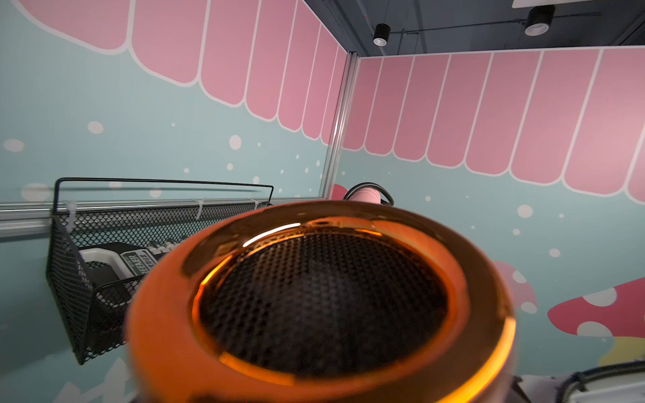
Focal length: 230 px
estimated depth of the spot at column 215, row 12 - 42.1 cm
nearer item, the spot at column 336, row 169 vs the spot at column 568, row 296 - the spot at column 568, row 296
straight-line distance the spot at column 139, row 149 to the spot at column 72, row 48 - 13.3 cm
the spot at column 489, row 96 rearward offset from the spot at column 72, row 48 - 32.9 cm
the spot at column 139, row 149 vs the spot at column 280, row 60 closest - the spot at column 139, row 149
